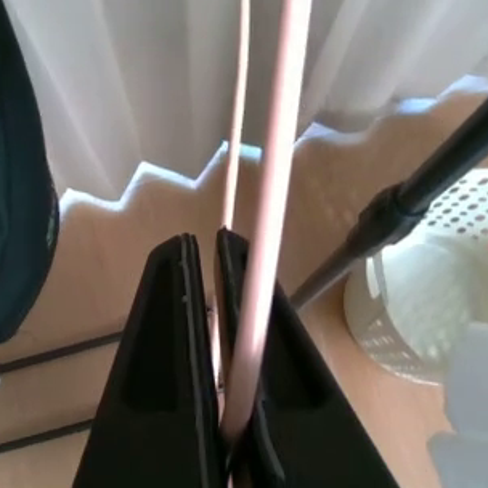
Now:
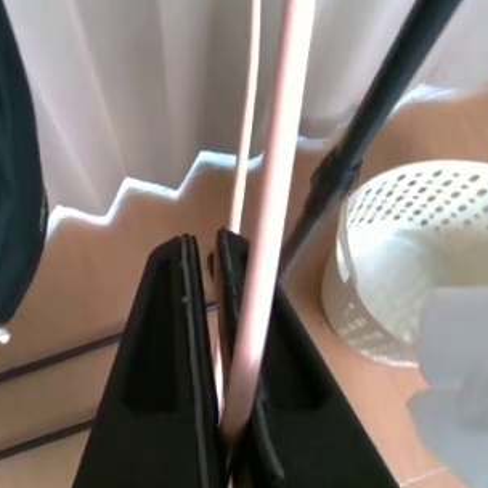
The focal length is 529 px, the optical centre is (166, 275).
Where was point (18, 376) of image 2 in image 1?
[22, 368]
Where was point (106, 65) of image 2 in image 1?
[128, 48]
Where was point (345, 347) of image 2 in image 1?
[367, 361]
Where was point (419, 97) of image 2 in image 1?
[465, 88]
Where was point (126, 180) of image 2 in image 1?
[141, 165]
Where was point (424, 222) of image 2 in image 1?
[462, 229]
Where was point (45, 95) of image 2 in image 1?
[59, 81]
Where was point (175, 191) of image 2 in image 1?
[194, 180]
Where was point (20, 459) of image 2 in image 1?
[20, 454]
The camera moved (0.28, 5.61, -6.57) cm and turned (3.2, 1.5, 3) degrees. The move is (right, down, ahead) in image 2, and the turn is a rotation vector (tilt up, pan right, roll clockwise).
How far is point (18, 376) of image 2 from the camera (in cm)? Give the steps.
In image 1: (22, 368)
Lens distortion: small
With the camera's turn undone = (22, 368) rotated by (-3.2, -1.5, -3) degrees = (11, 408)
Shift in y = 408 - 376 = 32 px
Pixels from centre = 408 - 275 = 133 px
Depth = (focal length × move down - pixels from centre × move ahead) / shift = (529 × 5.61 - 133 × (-6.57)) / 32 = (2967.69 - (-873.81)) / 32 = 3841.5 / 32 = 120.0 cm
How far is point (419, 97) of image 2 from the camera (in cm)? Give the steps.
In image 1: (465, 88)
Lens distortion: small
With the camera's turn undone = (465, 88) rotated by (-3.2, -1.5, -3) degrees = (433, 109)
Shift in x = 433 - 419 = 14 px
Pixels from centre = 433 - 166 = 267 px
Depth = (focal length × move right - pixels from centre × move ahead) / shift = (529 × 0.28 - 267 × (-6.57)) / 14 = (148.12 - (-1754.19)) / 14 = 1902.31 / 14 = 135.9 cm
